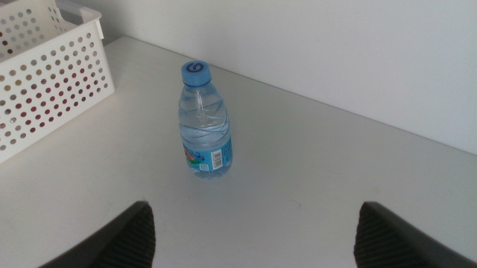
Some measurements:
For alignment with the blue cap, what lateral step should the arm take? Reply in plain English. 53 mm to the left, approximately.
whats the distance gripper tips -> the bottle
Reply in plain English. About 289 mm from the bottle.
